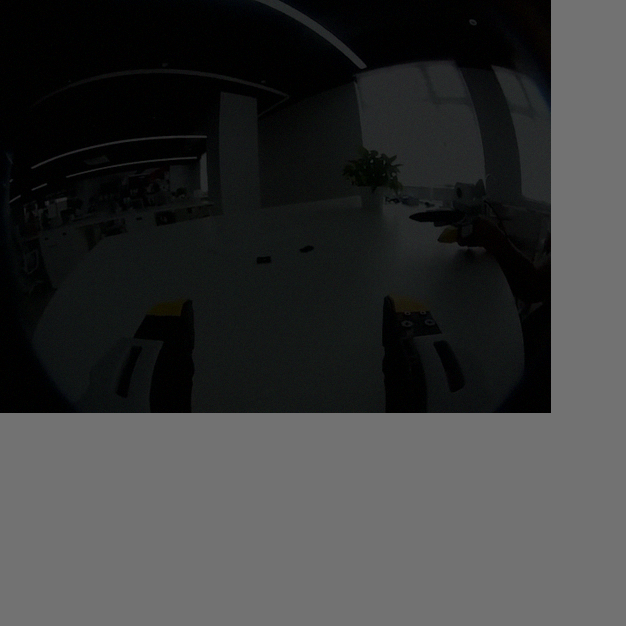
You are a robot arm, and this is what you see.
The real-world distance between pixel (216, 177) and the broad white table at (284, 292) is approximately 2.74 metres.
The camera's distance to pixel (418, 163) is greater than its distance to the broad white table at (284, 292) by 1.57 metres.
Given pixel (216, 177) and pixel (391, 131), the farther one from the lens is pixel (216, 177).
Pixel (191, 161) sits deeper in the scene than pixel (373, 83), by 3.04 metres.
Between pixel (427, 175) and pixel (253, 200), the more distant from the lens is pixel (253, 200).
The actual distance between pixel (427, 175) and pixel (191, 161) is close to 5.83 metres.
